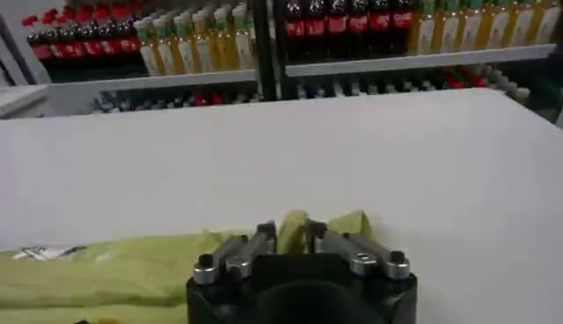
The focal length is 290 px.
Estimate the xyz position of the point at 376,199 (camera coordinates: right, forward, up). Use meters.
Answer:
(0.107, 0.338, -0.037)

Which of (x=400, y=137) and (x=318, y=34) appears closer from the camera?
(x=400, y=137)

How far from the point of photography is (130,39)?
1.062 meters

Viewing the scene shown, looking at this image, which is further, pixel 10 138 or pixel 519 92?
pixel 519 92

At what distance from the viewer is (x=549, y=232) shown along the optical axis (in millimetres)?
277

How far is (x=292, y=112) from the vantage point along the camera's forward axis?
1.835ft

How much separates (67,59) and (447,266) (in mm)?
1400

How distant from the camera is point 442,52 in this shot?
1.001 m

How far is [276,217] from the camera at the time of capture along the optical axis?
0.328 metres

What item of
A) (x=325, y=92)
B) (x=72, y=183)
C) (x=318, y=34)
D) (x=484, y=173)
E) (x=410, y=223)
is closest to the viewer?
(x=410, y=223)

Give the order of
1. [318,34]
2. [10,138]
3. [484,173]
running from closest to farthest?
1. [484,173]
2. [10,138]
3. [318,34]

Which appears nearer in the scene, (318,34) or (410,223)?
(410,223)

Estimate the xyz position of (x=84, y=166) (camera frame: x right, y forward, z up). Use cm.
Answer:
(-31.9, 46.0, 0.1)

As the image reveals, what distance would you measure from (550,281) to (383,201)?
0.500ft

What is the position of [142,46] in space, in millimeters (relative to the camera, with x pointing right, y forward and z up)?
(-525, 1069, 448)

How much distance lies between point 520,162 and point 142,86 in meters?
1.179

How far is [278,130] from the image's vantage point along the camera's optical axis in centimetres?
50.1

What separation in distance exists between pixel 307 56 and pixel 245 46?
22.5cm

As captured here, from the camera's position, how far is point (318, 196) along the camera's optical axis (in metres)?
0.351

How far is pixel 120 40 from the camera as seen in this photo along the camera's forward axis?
42.06 inches

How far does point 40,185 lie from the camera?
1.401 feet

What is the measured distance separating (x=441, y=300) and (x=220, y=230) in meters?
0.218

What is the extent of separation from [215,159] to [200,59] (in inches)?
30.88
